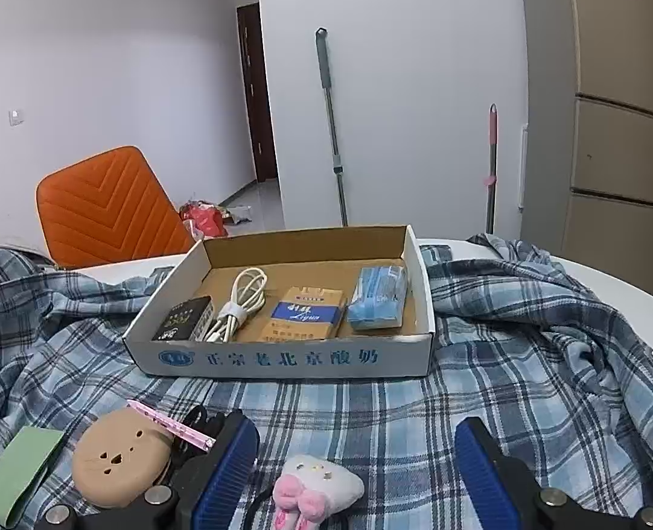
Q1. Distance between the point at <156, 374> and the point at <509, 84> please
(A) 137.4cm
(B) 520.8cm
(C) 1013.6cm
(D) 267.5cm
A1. A

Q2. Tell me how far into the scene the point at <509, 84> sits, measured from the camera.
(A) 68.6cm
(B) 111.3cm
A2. B

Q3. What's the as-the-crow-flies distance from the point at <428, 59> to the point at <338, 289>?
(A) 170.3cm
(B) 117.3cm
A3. B

